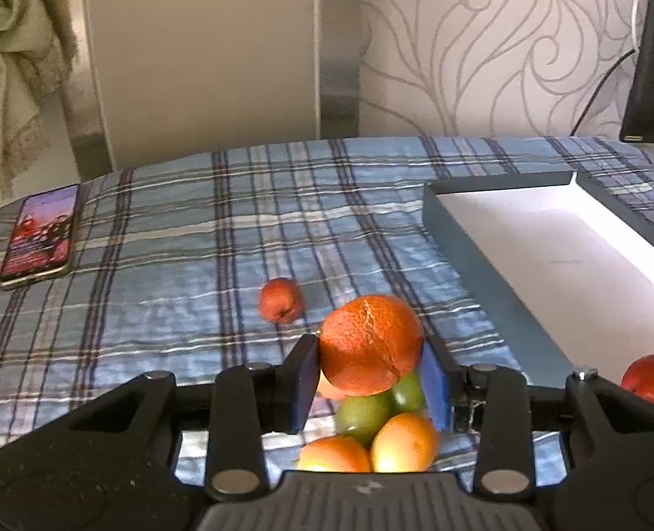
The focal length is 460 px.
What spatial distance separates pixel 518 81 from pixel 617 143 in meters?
0.185

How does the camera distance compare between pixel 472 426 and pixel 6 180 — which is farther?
pixel 6 180

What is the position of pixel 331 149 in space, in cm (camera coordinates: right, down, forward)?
(0.4, -12.4, 48.1)

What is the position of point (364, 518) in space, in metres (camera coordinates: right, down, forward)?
(0.004, 0.034, 0.054)

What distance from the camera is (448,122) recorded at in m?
0.662

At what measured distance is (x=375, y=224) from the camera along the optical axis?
40.4 centimetres

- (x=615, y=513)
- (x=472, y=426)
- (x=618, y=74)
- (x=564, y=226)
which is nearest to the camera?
(x=615, y=513)

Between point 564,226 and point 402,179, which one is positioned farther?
point 402,179

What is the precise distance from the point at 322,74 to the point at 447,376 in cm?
50.4

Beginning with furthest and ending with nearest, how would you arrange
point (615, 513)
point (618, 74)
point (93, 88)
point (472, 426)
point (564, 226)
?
point (618, 74) > point (93, 88) > point (564, 226) > point (472, 426) > point (615, 513)

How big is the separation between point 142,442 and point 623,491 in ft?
0.256

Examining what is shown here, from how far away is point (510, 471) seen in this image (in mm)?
62

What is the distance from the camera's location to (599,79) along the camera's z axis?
2.095ft

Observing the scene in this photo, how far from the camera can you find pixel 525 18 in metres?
0.566

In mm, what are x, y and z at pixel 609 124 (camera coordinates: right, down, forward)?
(514, -256, 691)

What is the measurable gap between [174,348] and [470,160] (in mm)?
375

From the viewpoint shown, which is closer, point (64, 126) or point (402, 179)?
point (402, 179)

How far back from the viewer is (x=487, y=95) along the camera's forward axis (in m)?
0.641

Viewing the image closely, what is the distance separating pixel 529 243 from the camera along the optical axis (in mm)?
369

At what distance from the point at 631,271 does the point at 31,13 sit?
66.0 cm

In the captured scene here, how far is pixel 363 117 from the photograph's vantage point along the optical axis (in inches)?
25.16

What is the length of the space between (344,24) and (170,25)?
21.4 cm

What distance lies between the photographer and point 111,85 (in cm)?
50.2
